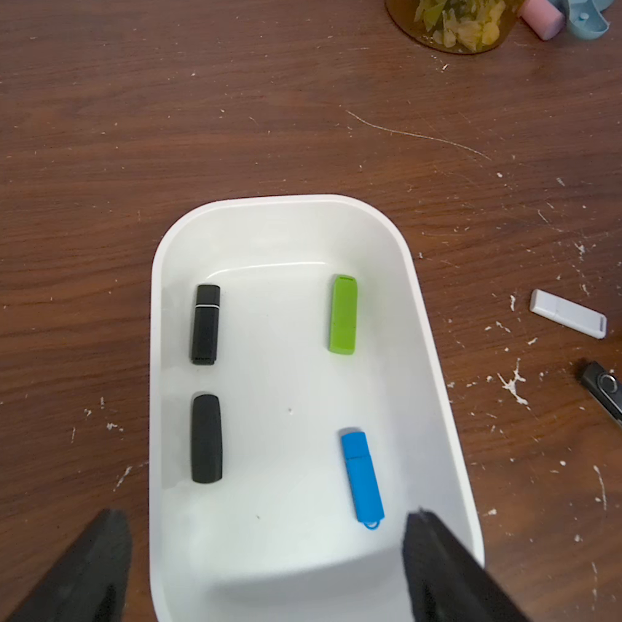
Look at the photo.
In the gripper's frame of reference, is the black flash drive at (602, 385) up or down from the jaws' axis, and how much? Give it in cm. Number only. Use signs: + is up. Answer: -11.7
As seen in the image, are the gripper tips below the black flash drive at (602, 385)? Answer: yes
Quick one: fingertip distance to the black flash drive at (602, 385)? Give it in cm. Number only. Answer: 32.7
